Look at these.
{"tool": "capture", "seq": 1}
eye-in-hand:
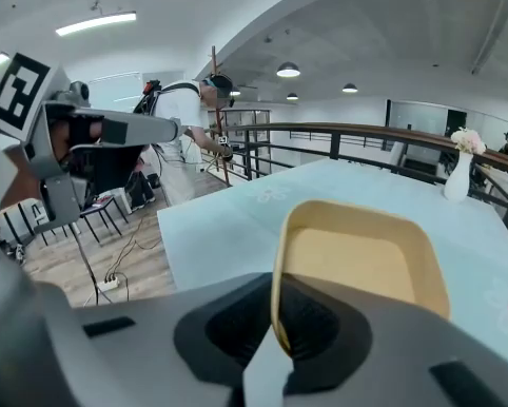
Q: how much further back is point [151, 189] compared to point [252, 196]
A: 70.9 in
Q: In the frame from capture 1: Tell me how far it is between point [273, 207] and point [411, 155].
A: 246.3 in
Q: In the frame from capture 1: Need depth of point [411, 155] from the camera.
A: 143.5 in
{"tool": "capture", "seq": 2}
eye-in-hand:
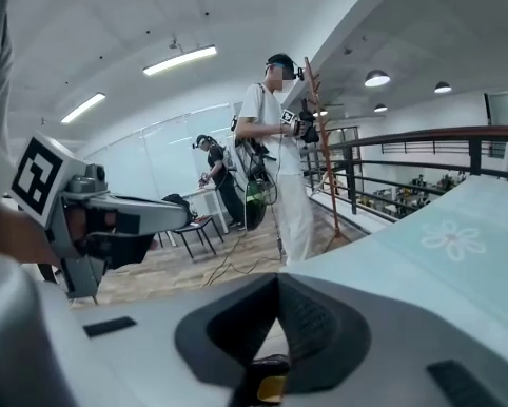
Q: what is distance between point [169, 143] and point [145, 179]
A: 37.5 in
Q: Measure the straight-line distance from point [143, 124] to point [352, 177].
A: 166.1 in
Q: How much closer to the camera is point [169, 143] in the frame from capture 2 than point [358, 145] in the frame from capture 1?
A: 91.8 in
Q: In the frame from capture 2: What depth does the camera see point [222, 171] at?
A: 91.4 in
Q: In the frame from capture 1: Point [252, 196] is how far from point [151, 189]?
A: 95.8 in
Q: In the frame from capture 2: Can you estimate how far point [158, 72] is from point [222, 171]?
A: 111.0 in
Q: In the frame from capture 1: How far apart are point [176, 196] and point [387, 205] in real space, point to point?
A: 49.4 in
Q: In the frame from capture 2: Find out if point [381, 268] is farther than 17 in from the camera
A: No
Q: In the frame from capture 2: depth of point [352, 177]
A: 62.9 in
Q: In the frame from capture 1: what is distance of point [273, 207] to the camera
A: 18.7 in
